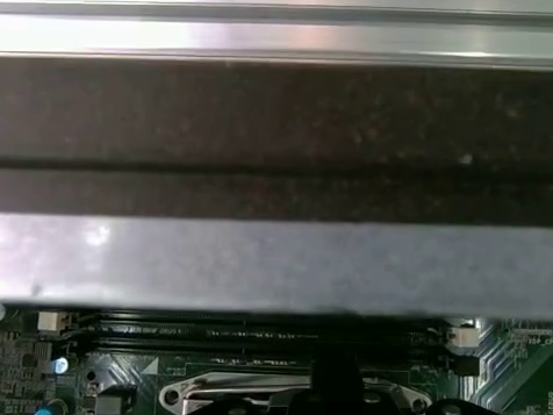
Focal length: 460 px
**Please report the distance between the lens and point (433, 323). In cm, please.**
roughly 17.0 centimetres

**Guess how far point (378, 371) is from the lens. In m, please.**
roughly 0.175 metres

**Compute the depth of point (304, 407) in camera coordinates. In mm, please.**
roughly 106 millimetres

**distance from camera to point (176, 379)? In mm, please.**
roughly 182 millimetres

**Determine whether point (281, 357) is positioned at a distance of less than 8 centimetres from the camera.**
no

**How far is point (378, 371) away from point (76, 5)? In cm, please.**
roughly 21.4 centimetres

